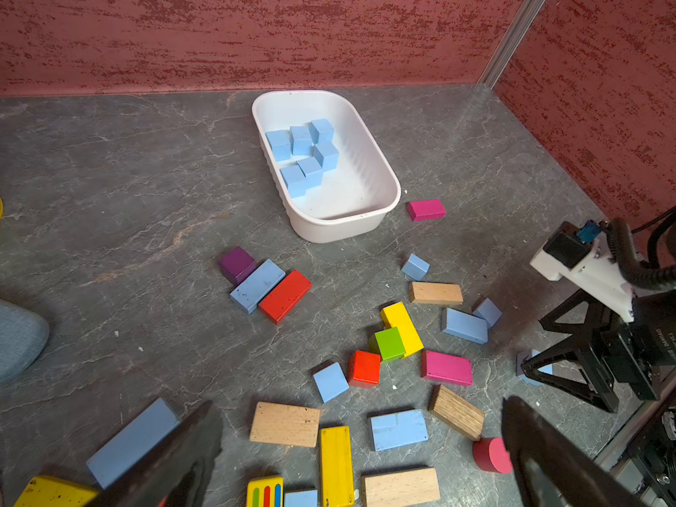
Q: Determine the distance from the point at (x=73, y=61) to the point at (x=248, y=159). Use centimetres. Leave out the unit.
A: 27.1
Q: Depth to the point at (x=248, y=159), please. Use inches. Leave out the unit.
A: 18.1
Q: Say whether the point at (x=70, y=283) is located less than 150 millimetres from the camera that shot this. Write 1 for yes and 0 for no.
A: 0
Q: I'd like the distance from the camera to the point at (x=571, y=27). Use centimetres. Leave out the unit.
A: 59.2
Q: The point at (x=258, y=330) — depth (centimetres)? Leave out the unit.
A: 33.5
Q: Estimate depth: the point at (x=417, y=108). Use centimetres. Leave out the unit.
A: 63.1
